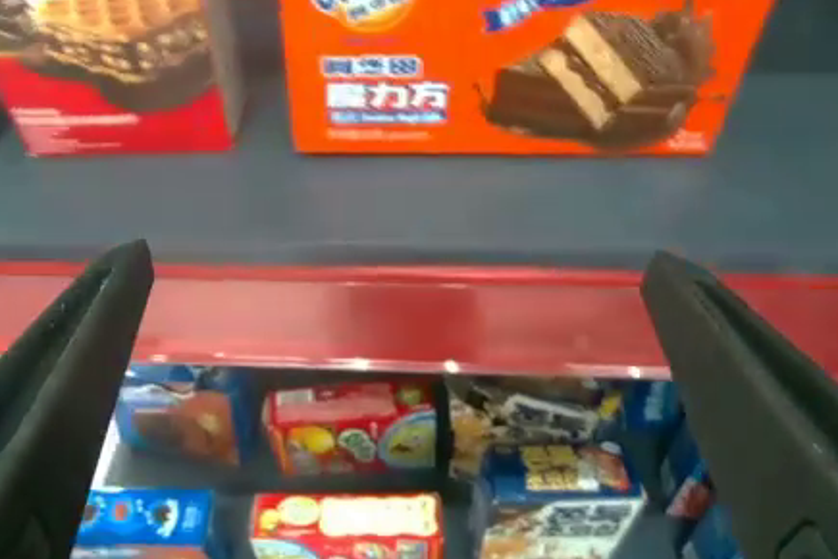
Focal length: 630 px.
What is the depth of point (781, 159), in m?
0.257
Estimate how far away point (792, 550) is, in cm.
8.0
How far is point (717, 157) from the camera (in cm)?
26.1
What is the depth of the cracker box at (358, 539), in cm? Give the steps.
Physical size ≈ 15.2 cm
Edge pixels: (251, 539), (442, 539)
Size in the image = 442 - 251 = 191 px
Distance = focal length * physical size / size in the image = 630 * 15.2 / 191 = 50.1 cm
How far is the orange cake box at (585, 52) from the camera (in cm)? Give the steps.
Physical size ≈ 17.3 cm
Edge pixels: (286, 52), (750, 52)
Size in the image = 750 - 286 = 464 px
Distance = focal length * physical size / size in the image = 630 * 17.3 / 464 = 23.5 cm
